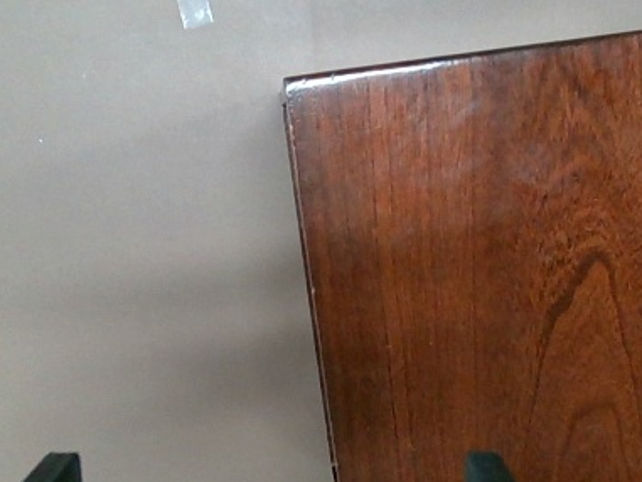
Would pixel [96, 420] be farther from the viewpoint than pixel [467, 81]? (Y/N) Y
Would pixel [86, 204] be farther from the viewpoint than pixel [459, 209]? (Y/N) Y
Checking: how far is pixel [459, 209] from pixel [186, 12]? 296 mm
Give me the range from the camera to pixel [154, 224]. 547 mm
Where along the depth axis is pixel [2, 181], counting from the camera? 530 mm
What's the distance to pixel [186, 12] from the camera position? 518 mm
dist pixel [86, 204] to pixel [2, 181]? 71 mm
